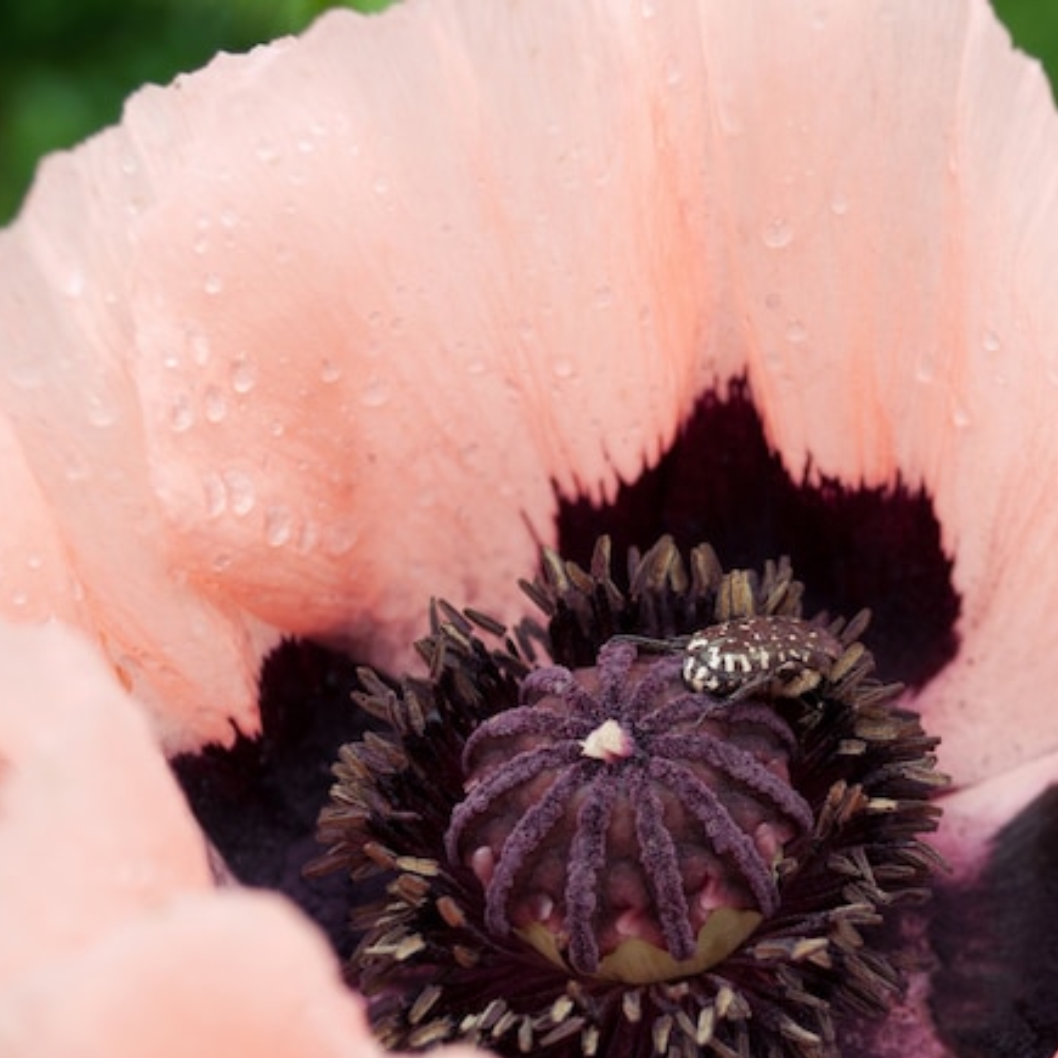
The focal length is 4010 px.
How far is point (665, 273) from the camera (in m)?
0.297
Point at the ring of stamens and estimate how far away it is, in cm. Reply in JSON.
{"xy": [638, 857], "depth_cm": 28.2}
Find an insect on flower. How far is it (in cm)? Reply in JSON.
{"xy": [760, 655], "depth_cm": 28.7}
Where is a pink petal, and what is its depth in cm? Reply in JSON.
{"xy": [215, 998], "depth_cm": 22.5}
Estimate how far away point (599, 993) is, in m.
0.292
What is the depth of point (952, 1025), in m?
0.292
